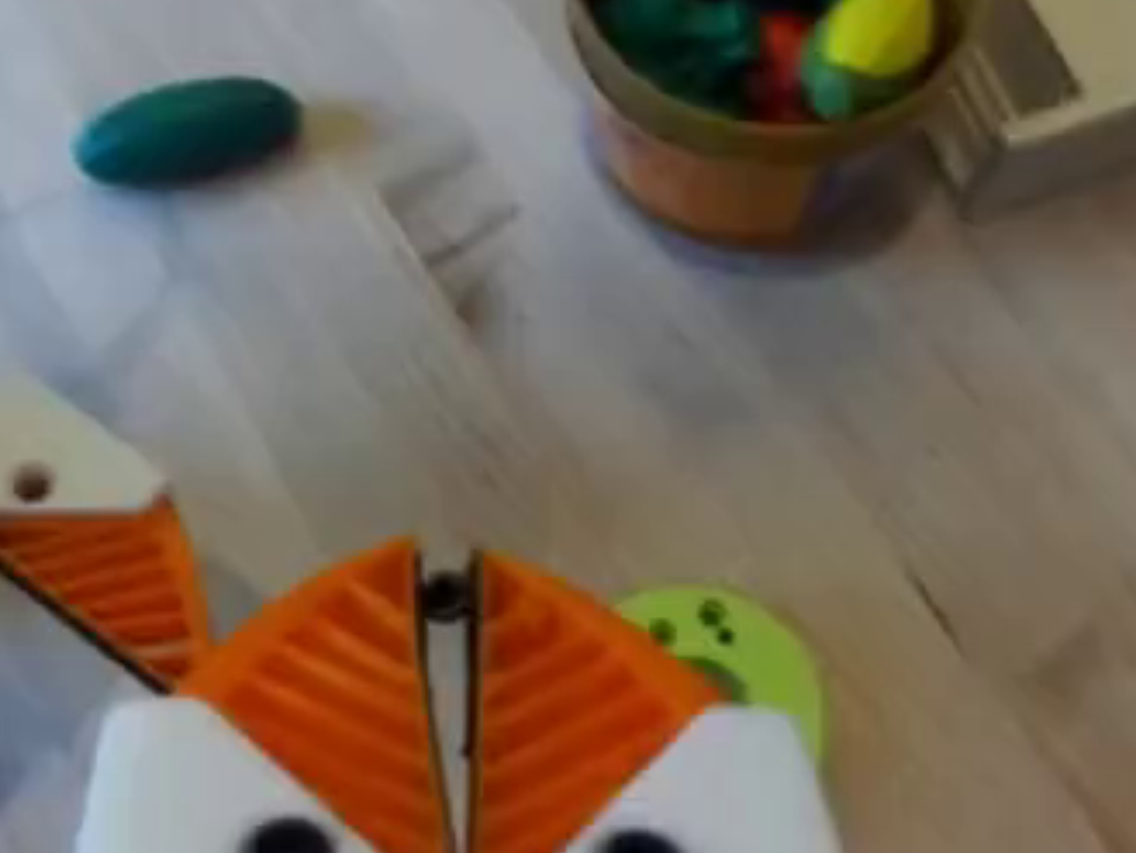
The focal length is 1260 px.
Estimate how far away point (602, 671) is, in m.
0.166
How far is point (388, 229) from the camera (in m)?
0.510
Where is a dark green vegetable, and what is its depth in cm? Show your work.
Location: (188, 132)
Edge pixels: (73, 156), (303, 110)
Span in the image = sqrt((303 - 73)^2 + (156 - 110)^2) = 235 px
Real span ≈ 9.4 cm
Distance = focal length * real span / span in the image = 1260 * 9.4 / 235 = 50.4 cm
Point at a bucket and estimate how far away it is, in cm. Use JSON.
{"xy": [775, 70], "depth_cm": 44.6}
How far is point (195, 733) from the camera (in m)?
0.152
